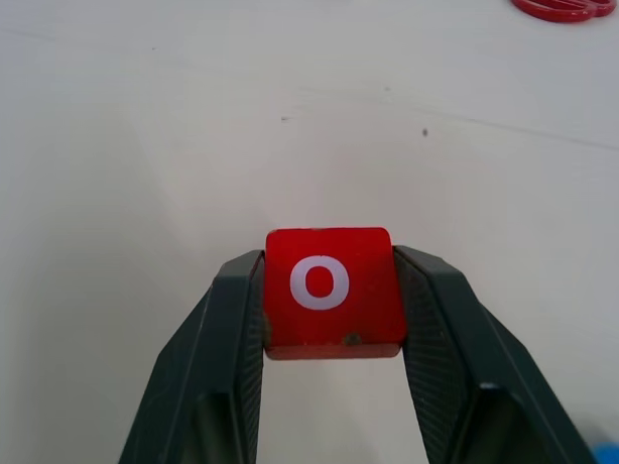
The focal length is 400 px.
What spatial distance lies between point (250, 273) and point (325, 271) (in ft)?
0.074

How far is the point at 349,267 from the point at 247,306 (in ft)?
0.111

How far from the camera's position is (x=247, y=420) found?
6.4 cm

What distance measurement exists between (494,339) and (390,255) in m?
0.038

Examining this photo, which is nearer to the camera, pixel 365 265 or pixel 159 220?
pixel 365 265

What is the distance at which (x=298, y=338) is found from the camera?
87 mm

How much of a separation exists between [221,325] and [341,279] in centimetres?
3.6

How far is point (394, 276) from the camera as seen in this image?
0.094 meters

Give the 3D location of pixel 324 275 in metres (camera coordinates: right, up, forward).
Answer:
(0.003, -0.010, 0.095)

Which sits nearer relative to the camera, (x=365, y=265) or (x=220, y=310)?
(x=220, y=310)

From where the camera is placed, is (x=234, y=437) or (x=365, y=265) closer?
(x=234, y=437)

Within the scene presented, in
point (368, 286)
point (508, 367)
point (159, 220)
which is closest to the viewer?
point (508, 367)

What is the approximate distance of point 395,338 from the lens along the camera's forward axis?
0.283ft

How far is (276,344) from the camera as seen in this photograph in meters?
0.087

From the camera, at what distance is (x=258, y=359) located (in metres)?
0.076

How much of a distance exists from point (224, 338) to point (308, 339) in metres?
0.028

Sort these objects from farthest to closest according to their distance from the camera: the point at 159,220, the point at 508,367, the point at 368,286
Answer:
the point at 159,220 → the point at 368,286 → the point at 508,367

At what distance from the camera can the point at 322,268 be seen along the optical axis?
96 mm

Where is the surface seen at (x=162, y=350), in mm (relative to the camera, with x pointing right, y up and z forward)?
(-24, -19, 64)

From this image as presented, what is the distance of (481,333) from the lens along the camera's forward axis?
6.3 centimetres

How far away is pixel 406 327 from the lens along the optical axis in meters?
0.088

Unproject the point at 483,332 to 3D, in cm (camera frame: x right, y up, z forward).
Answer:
(2.8, -1.6, 6.3)
